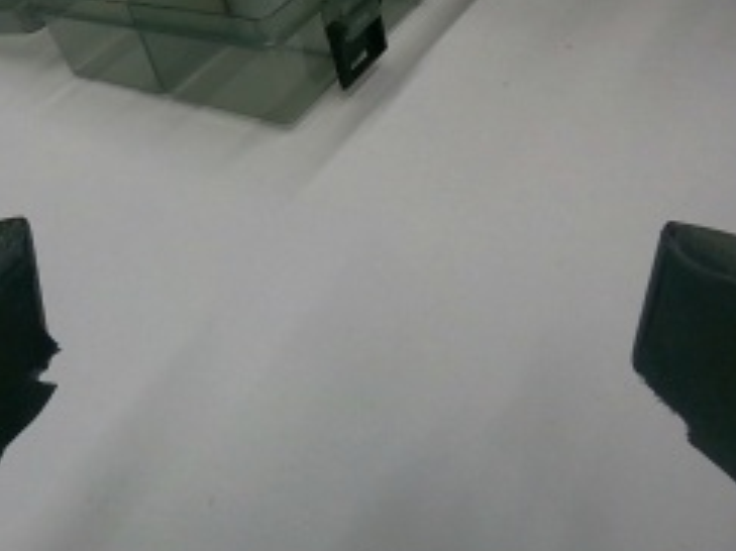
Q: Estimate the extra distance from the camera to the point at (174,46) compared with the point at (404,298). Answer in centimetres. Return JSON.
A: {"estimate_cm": 5.7}
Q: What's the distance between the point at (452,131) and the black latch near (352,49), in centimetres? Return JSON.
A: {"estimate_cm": 4.9}
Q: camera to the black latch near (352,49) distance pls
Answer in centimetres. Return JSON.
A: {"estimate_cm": 23.5}
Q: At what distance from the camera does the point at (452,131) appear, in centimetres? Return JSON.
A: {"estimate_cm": 22.2}
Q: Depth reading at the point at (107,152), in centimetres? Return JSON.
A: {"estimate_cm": 24.1}
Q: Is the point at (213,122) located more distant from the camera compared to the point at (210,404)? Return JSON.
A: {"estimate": true}
